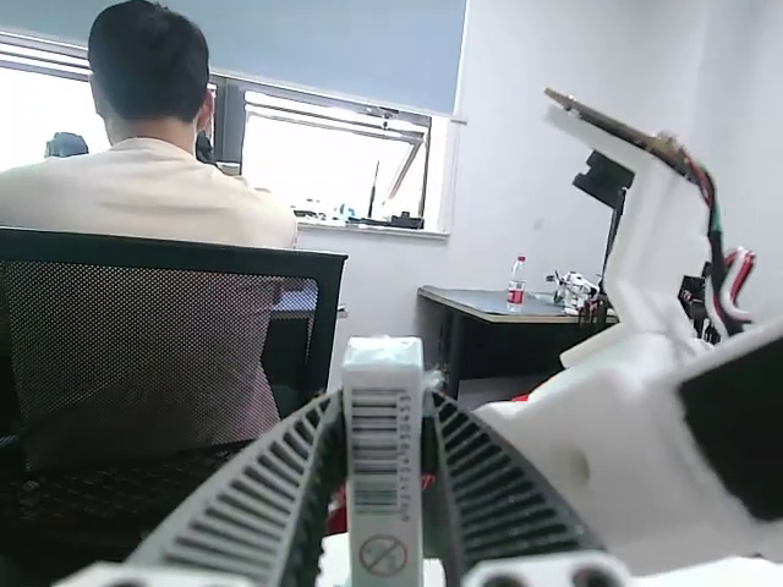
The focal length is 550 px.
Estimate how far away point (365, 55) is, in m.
2.411
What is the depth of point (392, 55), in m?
2.457
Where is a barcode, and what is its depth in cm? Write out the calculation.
Location: (384, 478)
Opposite edges: (377, 389), (377, 513)
Size in the image = 513 − 389 = 124 px
Real size ≈ 2.8 cm
Depth = focal length × real size ÷ size in the image = 550 × 2.8 ÷ 124 = 12.4 cm
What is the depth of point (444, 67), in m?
2.562
